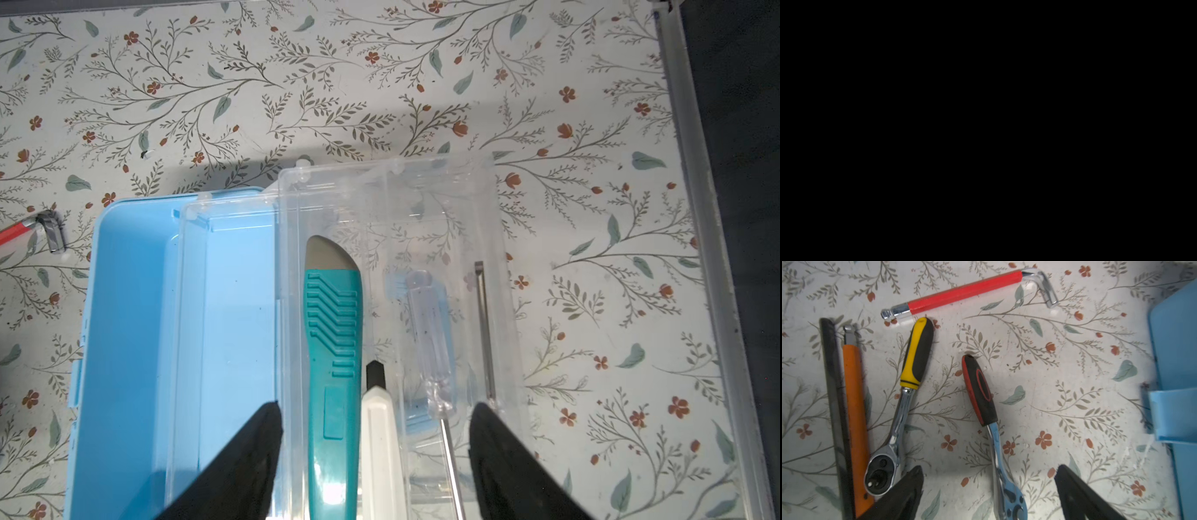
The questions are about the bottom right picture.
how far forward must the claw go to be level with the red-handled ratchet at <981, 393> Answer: Close to 5cm.
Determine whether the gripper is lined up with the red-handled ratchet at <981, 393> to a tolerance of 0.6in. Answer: no
